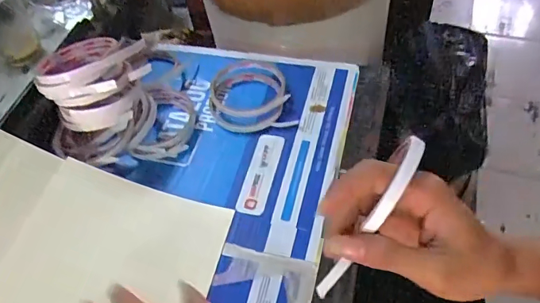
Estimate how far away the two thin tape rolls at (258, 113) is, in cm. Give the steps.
Endpoints: (209, 96), (290, 96)
Actual size: about 8.8 cm
Size in the image = 290 - 209 = 81 px
Focal length: about 450 px
Distance from the camera = focal length * actual size / size in the image = 450 * 8.8 / 81 = 48.9 cm
